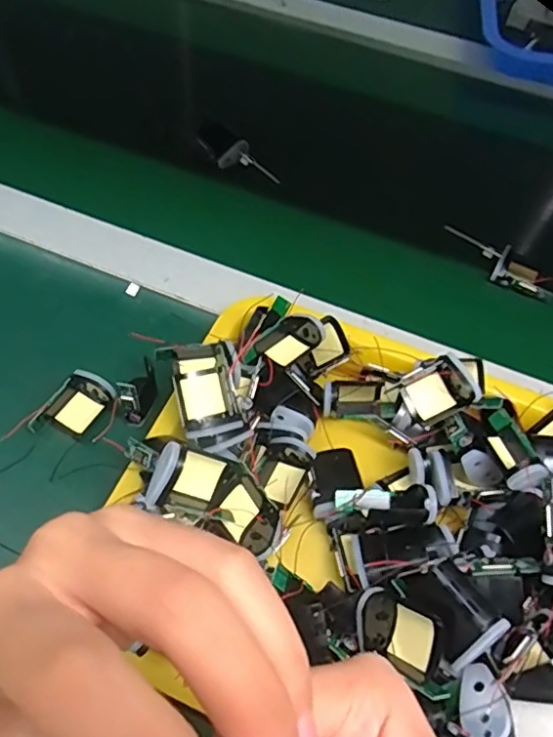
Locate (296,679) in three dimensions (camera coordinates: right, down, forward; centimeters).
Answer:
(0.4, 6.9, 13.1)

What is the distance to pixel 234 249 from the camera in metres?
0.592

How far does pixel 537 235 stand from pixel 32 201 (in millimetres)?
593

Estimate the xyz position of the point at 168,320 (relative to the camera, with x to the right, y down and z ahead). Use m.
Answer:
(-0.086, -0.038, 0.458)

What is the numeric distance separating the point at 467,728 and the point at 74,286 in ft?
1.300

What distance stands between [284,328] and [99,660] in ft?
1.074

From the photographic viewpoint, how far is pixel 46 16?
0.788 metres

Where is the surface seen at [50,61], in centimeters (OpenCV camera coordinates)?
(-32.3, -43.9, 81.7)

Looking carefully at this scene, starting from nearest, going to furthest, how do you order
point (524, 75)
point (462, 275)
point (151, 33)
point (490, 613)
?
point (490, 613), point (462, 275), point (524, 75), point (151, 33)

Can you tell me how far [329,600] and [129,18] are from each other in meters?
0.763

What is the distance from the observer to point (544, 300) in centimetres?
49.6

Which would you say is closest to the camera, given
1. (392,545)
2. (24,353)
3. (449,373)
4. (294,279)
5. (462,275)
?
(392,545)

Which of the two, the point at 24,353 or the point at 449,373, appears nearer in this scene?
the point at 449,373

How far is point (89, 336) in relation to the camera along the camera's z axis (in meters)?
0.453

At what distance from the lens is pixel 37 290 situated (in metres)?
0.468

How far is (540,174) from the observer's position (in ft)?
2.341

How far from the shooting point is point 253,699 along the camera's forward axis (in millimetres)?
110

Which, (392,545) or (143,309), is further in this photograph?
(143,309)

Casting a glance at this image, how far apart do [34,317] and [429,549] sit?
336 mm

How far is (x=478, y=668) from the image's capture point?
0.291m

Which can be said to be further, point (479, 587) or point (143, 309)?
point (143, 309)

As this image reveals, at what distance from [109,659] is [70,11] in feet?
2.928

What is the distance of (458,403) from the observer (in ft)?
1.259
